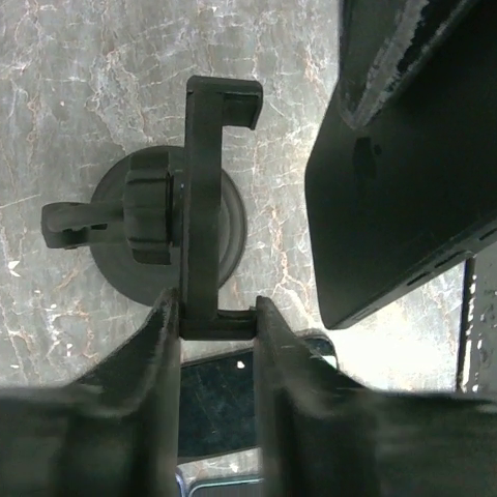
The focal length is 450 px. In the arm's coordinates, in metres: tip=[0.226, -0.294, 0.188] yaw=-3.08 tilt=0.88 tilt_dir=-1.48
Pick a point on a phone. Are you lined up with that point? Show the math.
Phone: pixel (216, 393)
Where the gripper would land if lowered vertically: (225, 305)
Offset right in the image ≈ -0.015 m
Offset up in the image ≈ -0.086 m
Image right, in the arm's axes = (cos(yaw), sin(yaw)) = (cos(-3.08), sin(-3.08)) = (-0.998, -0.062)
Image up, in the arm's axes = (-sin(yaw), cos(yaw)) = (0.062, -0.998)
Move = offset right * image right + offset up * image up = -0.015 * (-0.998, -0.062) + (-0.086) * (0.062, -0.998) = (0.010, 0.087) m
New position = tip + move = (0.226, -0.294) + (0.010, 0.087) = (0.236, -0.207) m
Distance to move = sqrt(0.010^2 + 0.087^2) = 0.088 m
Lined up (within 0.02 m)? 0.088 >= 0.02, so no
